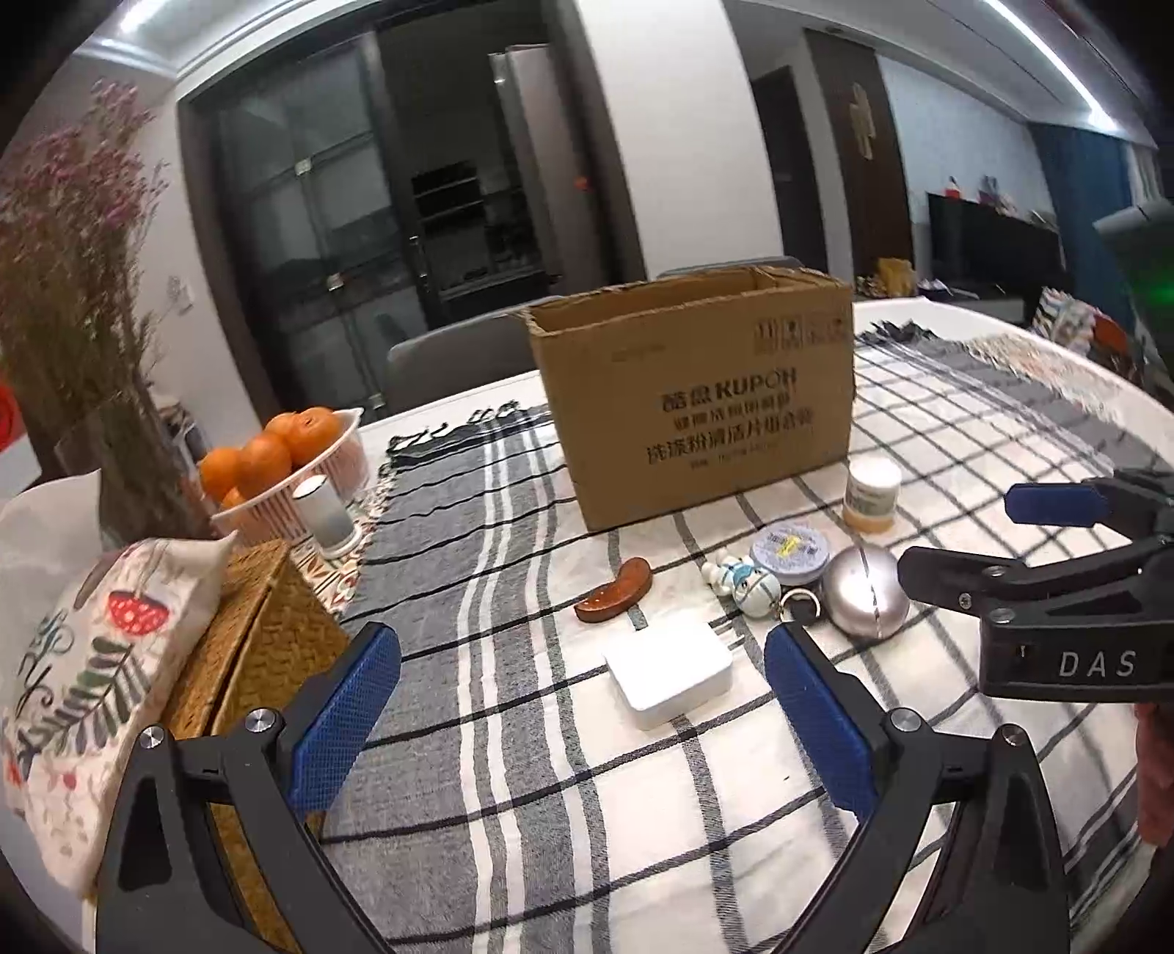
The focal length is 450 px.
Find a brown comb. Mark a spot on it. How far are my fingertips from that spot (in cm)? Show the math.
Where the fingertips would meet: pixel (581, 616), depth ~ 13.1 cm
Brown comb: pixel (615, 600), depth ~ 26.2 cm
Forward = object depth - fingertip depth = 26.2 - 13.1 = 13.1 cm
Right of the fingertips ~ 2.0 cm
Down from the fingertips ~ 2.5 cm
Distance = sqrt(forward**2 + right**2 + down**2) = sqrt(13.1**2 + 2.0**2 + 2.5**2) = 13.5 cm
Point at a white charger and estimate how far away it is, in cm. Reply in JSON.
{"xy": [668, 675], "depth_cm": 19.5}
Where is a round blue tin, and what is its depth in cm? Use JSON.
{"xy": [789, 551], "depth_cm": 24.6}
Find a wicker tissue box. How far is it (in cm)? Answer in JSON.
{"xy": [249, 638], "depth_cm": 17.3}
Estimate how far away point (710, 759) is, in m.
0.174
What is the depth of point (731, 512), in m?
0.317
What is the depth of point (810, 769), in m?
0.154
